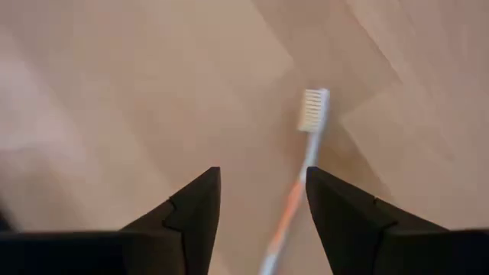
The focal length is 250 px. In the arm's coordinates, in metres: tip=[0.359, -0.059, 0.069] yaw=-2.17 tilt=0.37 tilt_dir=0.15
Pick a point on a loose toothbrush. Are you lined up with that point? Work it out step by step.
Loose toothbrush: pixel (312, 148)
Going straight down, the gripper lands at: (283, 151)
Gap right in the image: about 0.020 m
Gap up in the image: about 0.003 m
Image right, in the arm's axes = (cos(yaw), sin(yaw)) = (cos(-2.17), sin(-2.17)) = (-0.564, -0.826)
Image up, in the arm's axes = (-sin(yaw), cos(yaw)) = (0.826, -0.564)
Move = gap right * image right + gap up * image up = 0.020 * (-0.564, -0.826) + 0.003 * (0.826, -0.564) = (-0.009, -0.018) m
Goal = tip + move = (0.359, -0.059) + (-0.009, -0.018) = (0.350, -0.077) m
Distance to move = sqrt((-0.009)^2 + (-0.018)^2) = 0.02012 m
Lined up (within 0.02 m)? 0.02012 >= 0.02, so no
